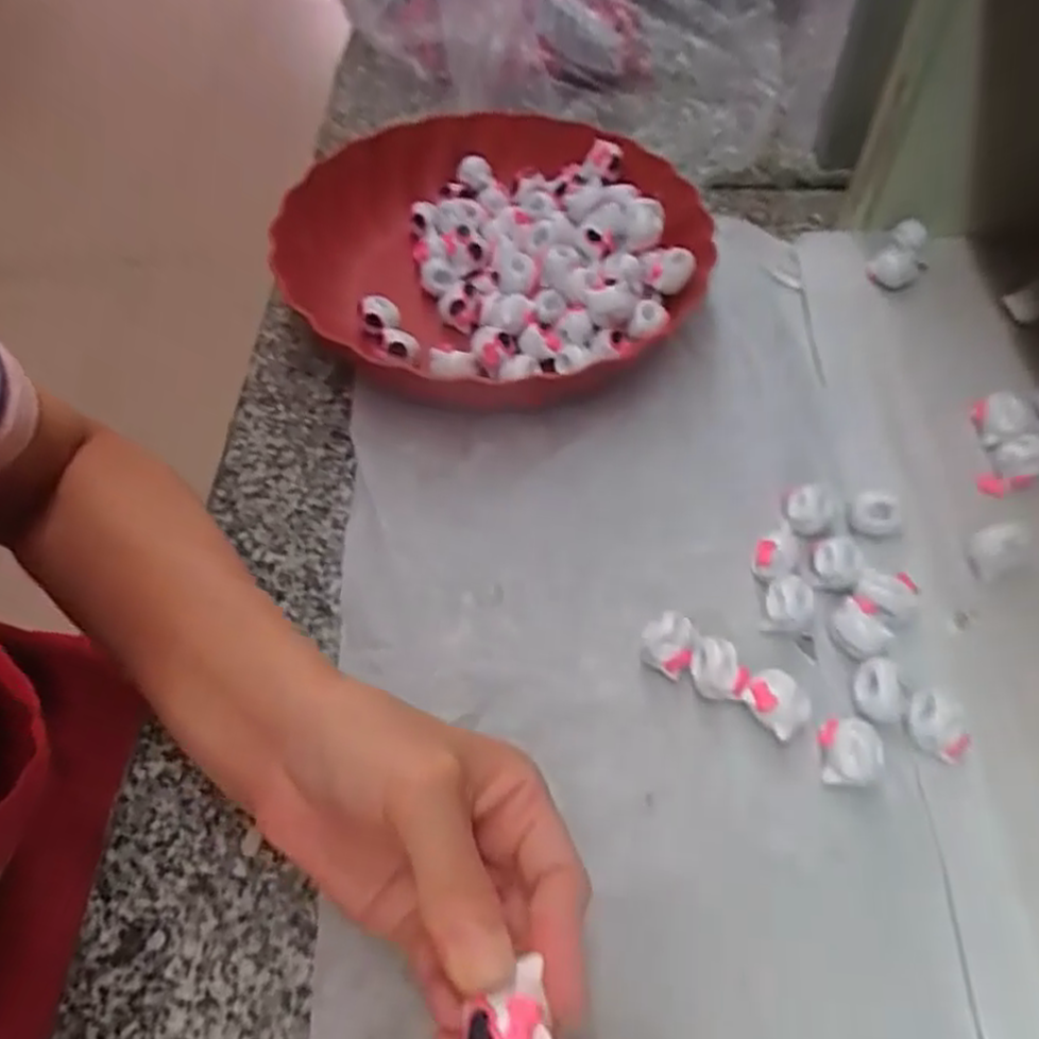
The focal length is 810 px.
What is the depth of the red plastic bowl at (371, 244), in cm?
48.5
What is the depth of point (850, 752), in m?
0.314
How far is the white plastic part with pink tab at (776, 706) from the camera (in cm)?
33.3
